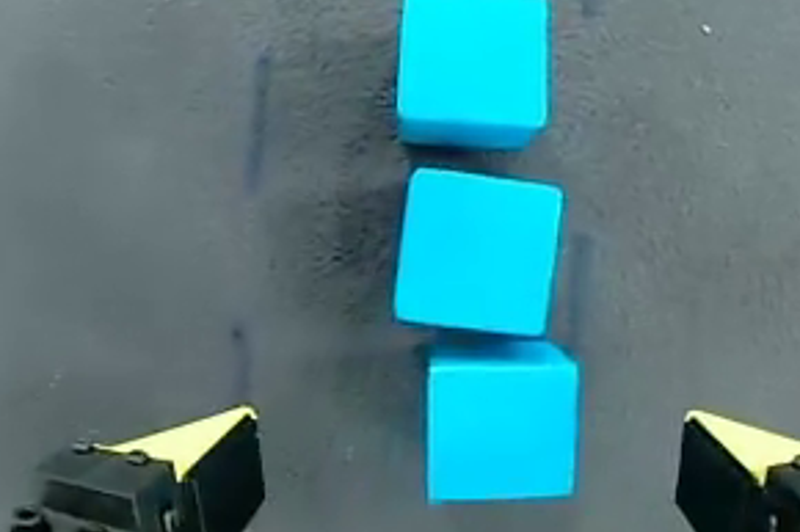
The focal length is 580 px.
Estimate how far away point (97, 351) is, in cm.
13.5
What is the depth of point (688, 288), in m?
0.144
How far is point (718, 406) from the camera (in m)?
0.143
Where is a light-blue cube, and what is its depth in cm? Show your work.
Location: (475, 50)
Endpoints: (398, 67), (547, 67)
Span in pixels = 547 - 398 = 149 px
Physical span ≈ 3.0 cm
Distance = focal length × physical span / span in pixels = 580 × 3.0 / 149 = 11.7 cm
